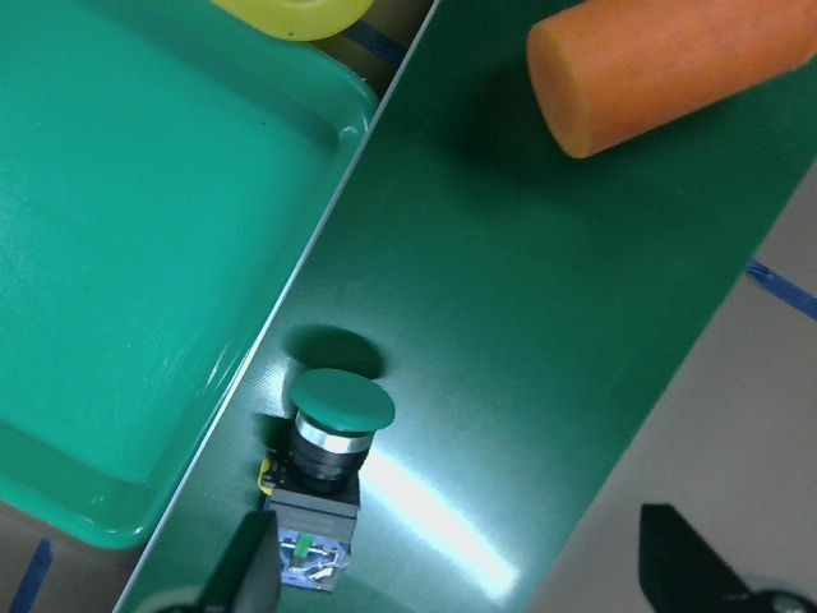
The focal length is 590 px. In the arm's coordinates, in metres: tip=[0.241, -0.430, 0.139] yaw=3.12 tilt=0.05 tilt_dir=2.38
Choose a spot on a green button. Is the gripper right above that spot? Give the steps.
Green button: at (338, 399)
Going straight down, the gripper lands at: (433, 425)
Gap right in the image ≈ -0.035 m
Gap up in the image ≈ 0.017 m
Image right, in the arm's axes = (cos(yaw), sin(yaw)) = (cos(3.12), sin(3.12)) = (-1.000, 0.022)
Image up, in the arm's axes = (-sin(yaw), cos(yaw)) = (-0.022, -1.000)
Move = gap right × image right + gap up × image up = -0.035 × (-1.000, 0.022) + 0.017 × (-0.022, -1.000) = (0.035, -0.018) m
Goal = tip + move = (0.241, -0.430) + (0.035, -0.018) = (0.276, -0.448) m
Distance to move = √(0.035² + (-0.018)²) = 0.039 m
Lined up (within 0.02 m)? 0.039 ≥ 0.02, so no
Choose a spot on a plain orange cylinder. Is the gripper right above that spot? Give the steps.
Plain orange cylinder: at (619, 67)
Going straight down, the gripper lands at: (433, 425)
Gap right in the image ≈ 0.051 m
Gap up in the image ≈ 0.122 m
Image right, in the arm's axes = (cos(yaw), sin(yaw)) = (cos(3.12), sin(3.12)) = (-1.000, 0.022)
Image up, in the arm's axes = (-sin(yaw), cos(yaw)) = (-0.022, -1.000)
Move = gap right × image right + gap up × image up = 0.051 × (-1.000, 0.022) + 0.122 × (-0.022, -1.000) = (-0.054, -0.121) m
Goal = tip + move = (0.241, -0.430) + (-0.054, -0.121) = (0.187, -0.551) m
Distance to move = √((-0.054)² + (-0.121)²) = 0.133 m
Lined up (within 0.02 m)? 0.133 ≥ 0.02, so no
